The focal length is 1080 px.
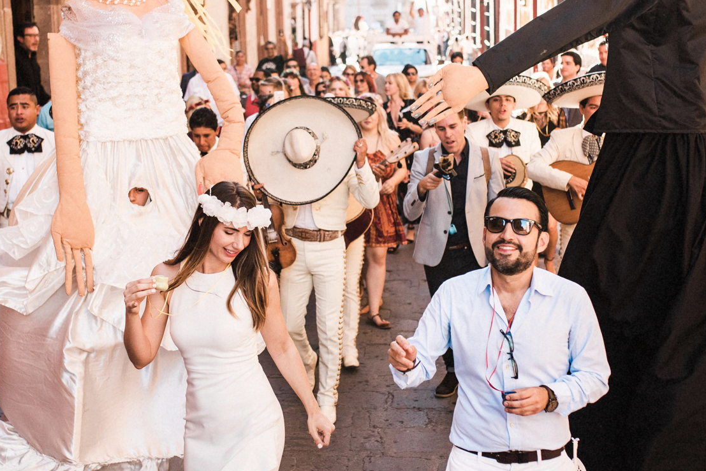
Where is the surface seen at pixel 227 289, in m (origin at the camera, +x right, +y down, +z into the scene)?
(-0.40, 0.17, 3.47)

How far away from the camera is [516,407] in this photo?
3.09 meters

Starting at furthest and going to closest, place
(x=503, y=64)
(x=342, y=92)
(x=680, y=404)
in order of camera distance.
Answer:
1. (x=342, y=92)
2. (x=680, y=404)
3. (x=503, y=64)

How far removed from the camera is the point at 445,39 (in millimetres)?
44214

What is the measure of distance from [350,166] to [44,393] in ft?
6.95

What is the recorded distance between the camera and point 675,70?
3797mm

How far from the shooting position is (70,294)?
13.9ft

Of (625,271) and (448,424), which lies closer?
(625,271)

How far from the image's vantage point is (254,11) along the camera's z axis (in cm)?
2352

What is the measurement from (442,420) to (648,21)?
106 inches

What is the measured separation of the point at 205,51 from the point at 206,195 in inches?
47.3

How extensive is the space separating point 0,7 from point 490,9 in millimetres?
17220

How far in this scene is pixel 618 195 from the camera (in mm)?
3936

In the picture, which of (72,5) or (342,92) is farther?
(342,92)

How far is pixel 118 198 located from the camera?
4.24 m

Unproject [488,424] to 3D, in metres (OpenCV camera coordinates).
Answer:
(0.41, 0.57, 3.27)

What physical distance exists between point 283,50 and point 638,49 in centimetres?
2250

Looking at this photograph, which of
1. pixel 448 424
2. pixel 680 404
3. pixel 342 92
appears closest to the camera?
pixel 680 404

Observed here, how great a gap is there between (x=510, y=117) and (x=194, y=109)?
2076 millimetres

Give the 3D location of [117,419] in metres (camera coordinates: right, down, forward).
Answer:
(-0.95, 0.74, 4.36)

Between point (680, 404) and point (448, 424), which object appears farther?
point (448, 424)

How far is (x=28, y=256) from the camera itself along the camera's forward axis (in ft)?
14.5

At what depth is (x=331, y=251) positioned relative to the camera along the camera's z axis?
5.89 meters
